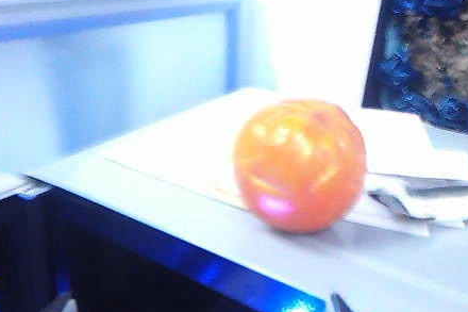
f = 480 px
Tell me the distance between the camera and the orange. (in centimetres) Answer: Around 24.8 centimetres.
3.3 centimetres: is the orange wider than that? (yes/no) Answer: yes
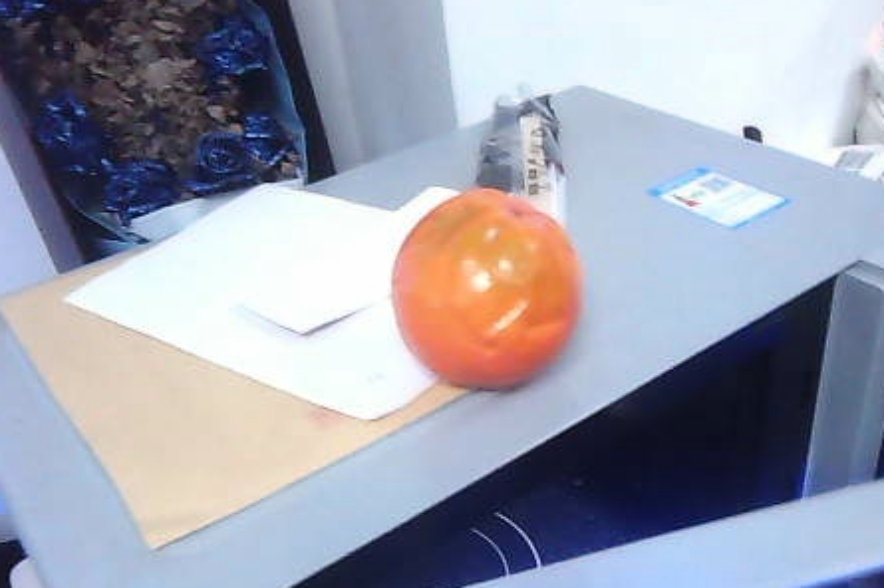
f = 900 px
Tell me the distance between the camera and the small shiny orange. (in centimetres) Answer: Around 33.3 centimetres.
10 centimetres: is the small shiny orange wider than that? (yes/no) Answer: no
